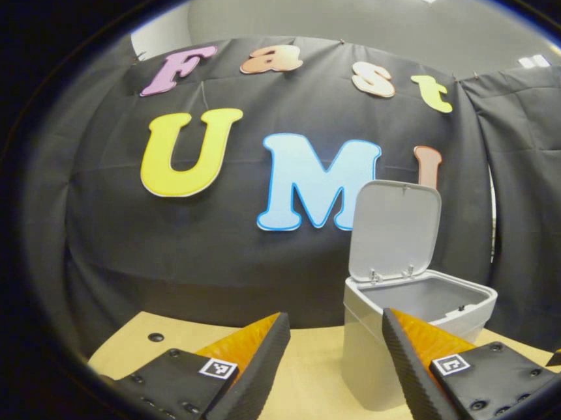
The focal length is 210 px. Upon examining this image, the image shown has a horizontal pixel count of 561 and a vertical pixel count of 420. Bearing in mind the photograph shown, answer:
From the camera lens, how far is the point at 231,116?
2.059 feet

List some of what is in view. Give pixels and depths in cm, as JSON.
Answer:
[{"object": "bin", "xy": [372, 346], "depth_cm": 21.0}]

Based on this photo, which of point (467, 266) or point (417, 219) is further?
point (467, 266)

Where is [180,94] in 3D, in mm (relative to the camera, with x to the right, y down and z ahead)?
(-429, -508, 635)

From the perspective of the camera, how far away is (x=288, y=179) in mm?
621

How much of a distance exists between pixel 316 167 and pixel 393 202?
0.321 metres

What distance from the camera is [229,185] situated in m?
0.616

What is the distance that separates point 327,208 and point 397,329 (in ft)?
1.785

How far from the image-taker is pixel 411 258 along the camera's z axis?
0.358 m

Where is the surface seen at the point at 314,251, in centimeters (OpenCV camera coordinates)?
(10.3, 14.3, 62.2)

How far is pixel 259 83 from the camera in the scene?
2.127 feet

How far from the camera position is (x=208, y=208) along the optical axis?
609 millimetres

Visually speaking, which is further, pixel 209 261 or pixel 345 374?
pixel 209 261

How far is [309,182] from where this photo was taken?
2.045 ft

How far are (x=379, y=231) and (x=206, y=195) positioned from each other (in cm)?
49.2

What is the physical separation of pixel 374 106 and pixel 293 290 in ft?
2.702

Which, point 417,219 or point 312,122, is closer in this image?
point 417,219

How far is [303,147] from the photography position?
0.628m
